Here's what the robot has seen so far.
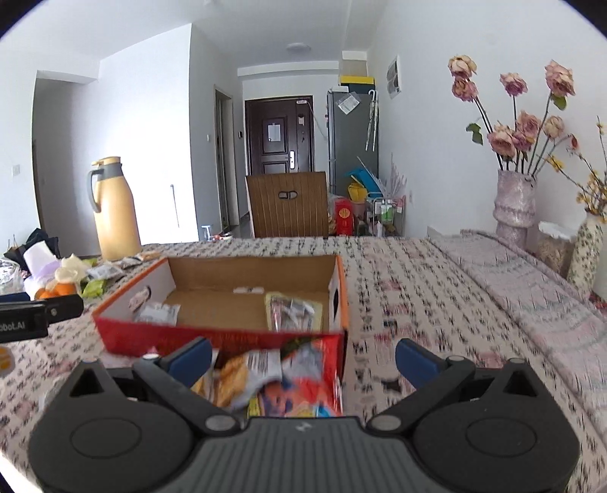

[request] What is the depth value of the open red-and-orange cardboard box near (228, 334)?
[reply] Approx. 0.27 meters.
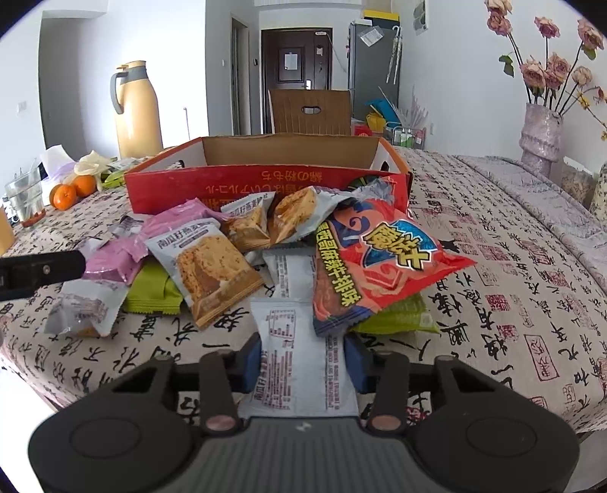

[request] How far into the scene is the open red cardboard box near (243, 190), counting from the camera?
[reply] Approx. 0.27 meters.
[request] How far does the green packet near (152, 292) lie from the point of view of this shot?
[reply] Approx. 0.19 meters.
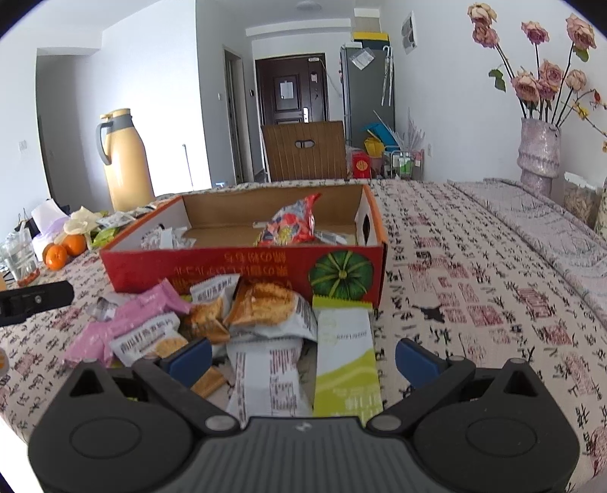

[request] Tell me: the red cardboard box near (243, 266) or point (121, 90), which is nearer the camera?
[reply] The red cardboard box near (243, 266).
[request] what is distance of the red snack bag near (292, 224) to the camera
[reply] Approx. 0.33 meters.
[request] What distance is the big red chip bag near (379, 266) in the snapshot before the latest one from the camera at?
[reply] Approx. 0.16 meters.
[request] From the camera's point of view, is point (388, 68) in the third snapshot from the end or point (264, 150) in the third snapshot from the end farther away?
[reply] Point (264, 150) in the third snapshot from the end.
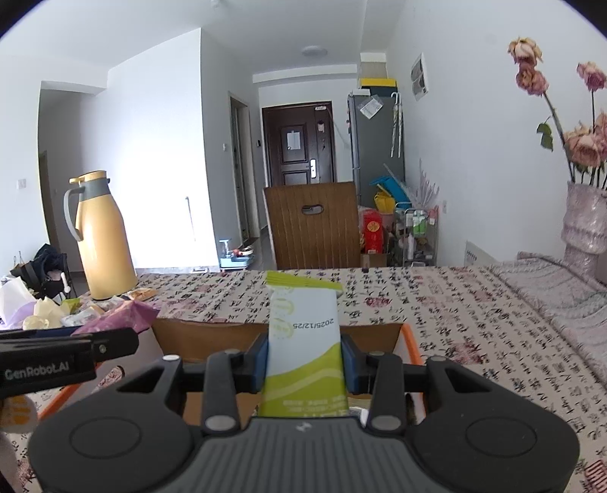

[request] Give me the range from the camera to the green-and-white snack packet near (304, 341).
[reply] Approx. 0.12 meters.
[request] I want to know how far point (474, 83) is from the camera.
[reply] Approx. 0.97 meters.
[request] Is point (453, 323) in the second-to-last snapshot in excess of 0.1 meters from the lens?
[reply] Yes.
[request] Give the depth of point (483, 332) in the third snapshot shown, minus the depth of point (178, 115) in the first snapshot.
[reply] -2.15 meters.
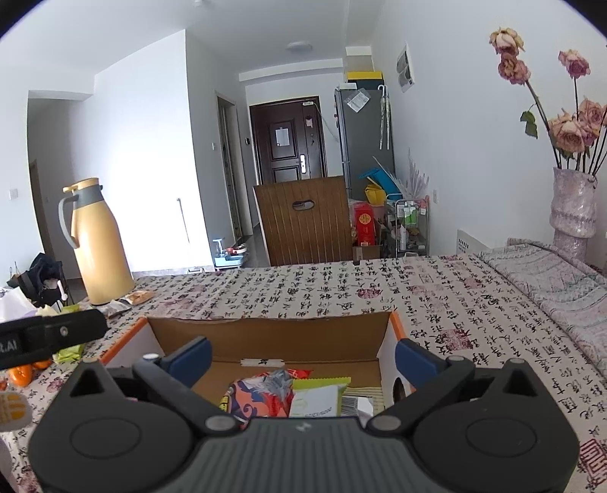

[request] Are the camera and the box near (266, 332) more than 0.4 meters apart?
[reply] No.
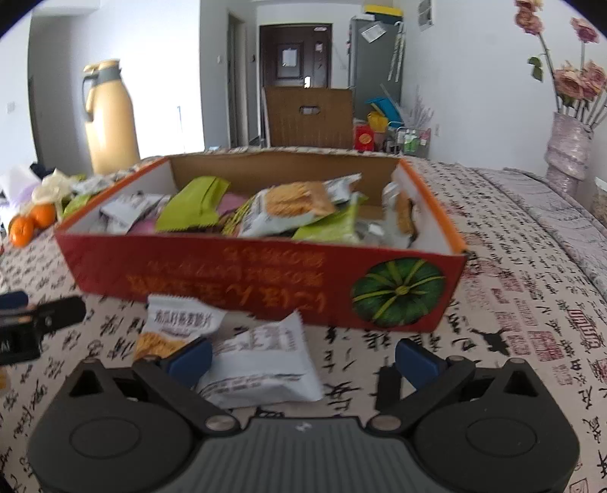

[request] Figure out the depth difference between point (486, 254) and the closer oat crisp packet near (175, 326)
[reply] Approx. 0.11 meters.
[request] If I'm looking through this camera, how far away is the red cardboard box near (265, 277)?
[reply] Approx. 0.17 meters.
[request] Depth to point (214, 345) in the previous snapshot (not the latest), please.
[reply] Approx. 0.35 meters.
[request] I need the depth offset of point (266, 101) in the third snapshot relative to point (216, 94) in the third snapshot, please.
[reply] Approx. 1.48 meters.
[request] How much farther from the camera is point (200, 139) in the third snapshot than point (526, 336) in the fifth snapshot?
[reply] 2.21 meters.
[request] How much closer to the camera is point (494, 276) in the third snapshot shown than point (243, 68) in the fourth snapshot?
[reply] 2.98 meters.
